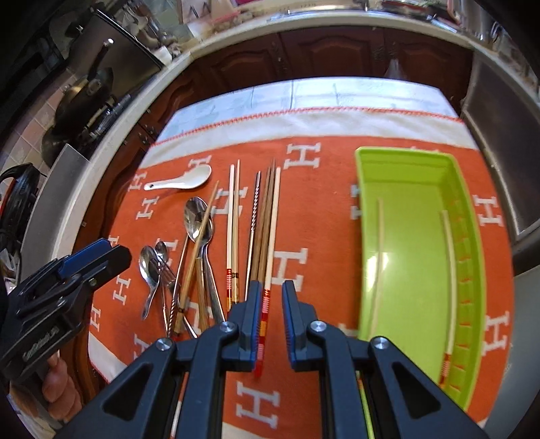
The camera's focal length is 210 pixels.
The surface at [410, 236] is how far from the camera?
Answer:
approximately 17.6 cm
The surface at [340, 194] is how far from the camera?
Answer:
approximately 22.0 cm
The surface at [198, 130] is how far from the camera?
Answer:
approximately 36.7 cm
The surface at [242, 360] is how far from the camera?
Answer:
approximately 6.5 cm
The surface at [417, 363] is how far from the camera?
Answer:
approximately 12.6 cm
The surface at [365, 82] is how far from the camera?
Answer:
approximately 30.1 cm
